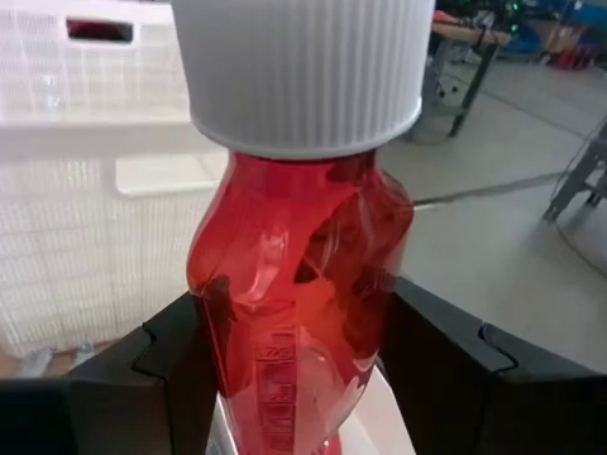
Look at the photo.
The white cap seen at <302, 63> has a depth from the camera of 0.052m.
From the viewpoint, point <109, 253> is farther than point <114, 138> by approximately 0.053m.
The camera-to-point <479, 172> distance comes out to 3.211m.
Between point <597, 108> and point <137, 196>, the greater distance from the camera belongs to point <597, 108>.
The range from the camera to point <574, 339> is 1.874m.
